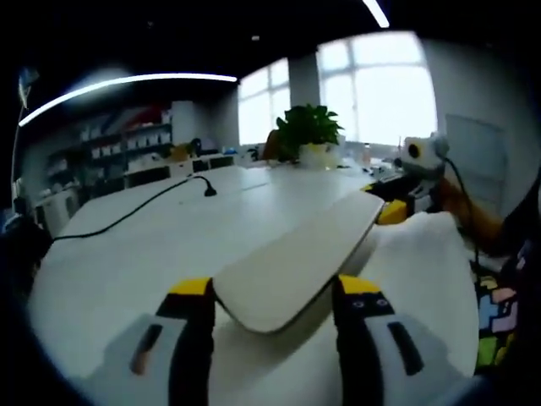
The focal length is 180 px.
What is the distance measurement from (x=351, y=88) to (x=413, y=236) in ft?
8.682

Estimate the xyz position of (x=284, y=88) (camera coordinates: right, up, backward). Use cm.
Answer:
(16.9, 211.1, -284.8)

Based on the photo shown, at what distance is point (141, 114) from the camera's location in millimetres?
3276

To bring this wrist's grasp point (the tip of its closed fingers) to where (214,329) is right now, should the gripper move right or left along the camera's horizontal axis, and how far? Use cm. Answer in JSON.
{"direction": "left", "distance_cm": 4.7}

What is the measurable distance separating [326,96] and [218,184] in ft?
8.396

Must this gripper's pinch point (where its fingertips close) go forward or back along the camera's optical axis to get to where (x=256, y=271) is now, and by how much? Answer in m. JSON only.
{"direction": "back", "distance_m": 0.021}

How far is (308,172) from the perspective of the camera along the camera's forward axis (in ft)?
2.616

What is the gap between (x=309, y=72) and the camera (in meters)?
2.359

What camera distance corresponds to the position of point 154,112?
138.15 inches

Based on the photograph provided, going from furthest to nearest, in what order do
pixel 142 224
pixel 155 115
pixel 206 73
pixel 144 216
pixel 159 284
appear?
pixel 155 115 > pixel 206 73 > pixel 144 216 > pixel 142 224 > pixel 159 284

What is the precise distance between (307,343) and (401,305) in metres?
0.095

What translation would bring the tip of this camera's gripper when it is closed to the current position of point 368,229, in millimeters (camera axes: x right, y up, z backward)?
(96, 21, -34)

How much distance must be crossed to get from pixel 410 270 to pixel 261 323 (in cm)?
18.6

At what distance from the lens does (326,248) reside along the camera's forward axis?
128 millimetres

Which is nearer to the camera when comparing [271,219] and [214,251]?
[214,251]

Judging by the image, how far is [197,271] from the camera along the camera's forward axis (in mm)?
181

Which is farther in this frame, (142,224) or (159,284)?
(142,224)

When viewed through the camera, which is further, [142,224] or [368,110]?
[368,110]

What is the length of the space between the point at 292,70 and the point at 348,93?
3.878 feet

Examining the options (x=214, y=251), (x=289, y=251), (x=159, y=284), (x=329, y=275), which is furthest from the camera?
(x=214, y=251)

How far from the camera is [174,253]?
21.3cm

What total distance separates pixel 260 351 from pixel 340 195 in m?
0.413

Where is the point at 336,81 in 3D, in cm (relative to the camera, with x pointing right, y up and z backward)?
(94.4, 182.7, -214.9)

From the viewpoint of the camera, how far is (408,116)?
1601 mm

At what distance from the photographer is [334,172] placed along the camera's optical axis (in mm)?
789

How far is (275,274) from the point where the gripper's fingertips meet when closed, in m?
0.023

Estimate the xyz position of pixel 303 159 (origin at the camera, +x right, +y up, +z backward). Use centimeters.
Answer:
(15.7, 22.7, -95.0)
